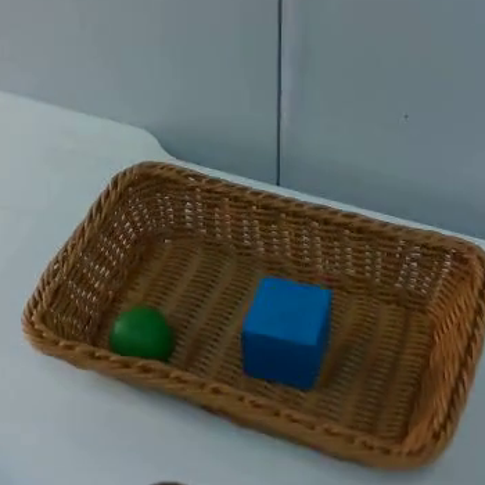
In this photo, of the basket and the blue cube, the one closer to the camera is the blue cube.
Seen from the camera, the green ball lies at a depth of 57 cm.
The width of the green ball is 4 cm.
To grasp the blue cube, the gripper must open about 6 cm.
